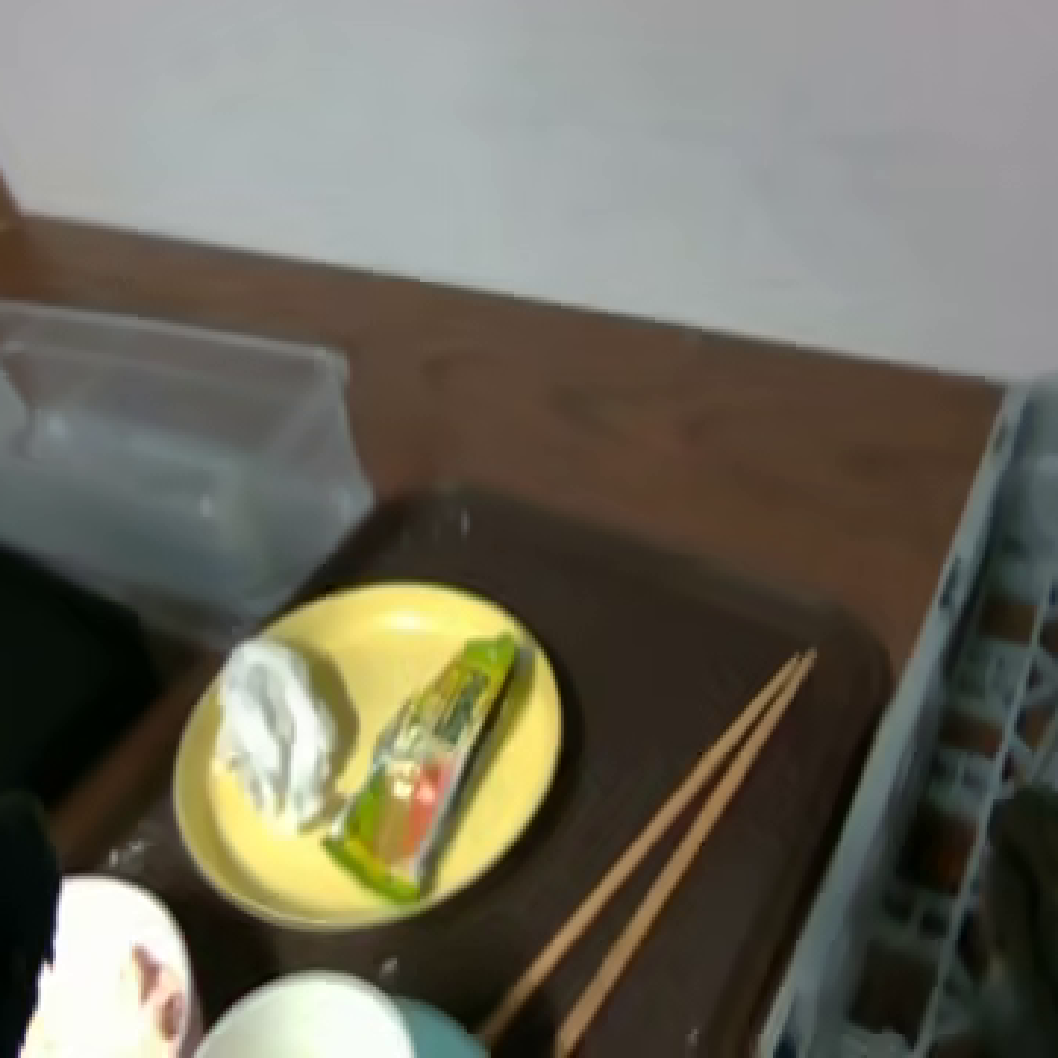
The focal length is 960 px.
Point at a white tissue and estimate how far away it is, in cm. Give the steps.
Location: (274, 718)
Edge pixels: (270, 820), (280, 644)
Size in pixels = √((280 - 270)² + (820 - 644)²) = 176 px
Physical size ≈ 8.6 cm
Distance = focal length × physical size / size in pixels = 960 × 8.6 / 176 = 46.9 cm
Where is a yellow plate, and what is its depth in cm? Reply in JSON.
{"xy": [380, 633], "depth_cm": 51.6}
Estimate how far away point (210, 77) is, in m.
0.757
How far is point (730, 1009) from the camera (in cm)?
36.1
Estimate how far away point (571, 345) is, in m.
0.693
